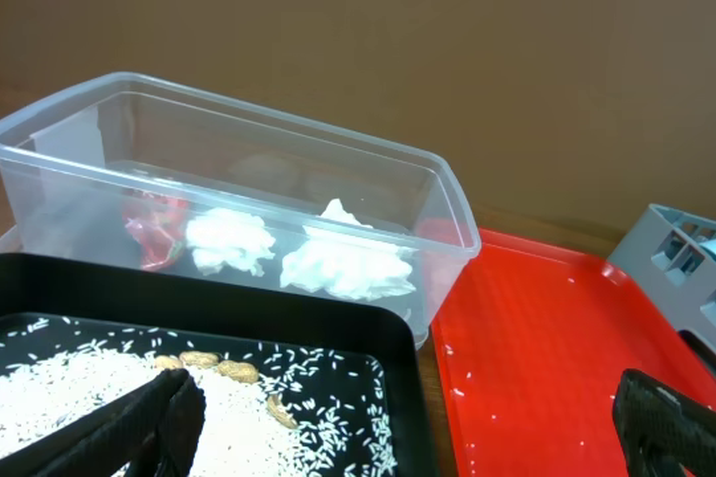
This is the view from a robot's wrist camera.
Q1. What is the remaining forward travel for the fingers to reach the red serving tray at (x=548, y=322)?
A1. about 11.3 inches

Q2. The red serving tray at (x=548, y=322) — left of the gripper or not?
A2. no

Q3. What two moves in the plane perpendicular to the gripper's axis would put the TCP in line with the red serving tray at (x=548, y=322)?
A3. 5.6 inches to the right / 7.7 inches down

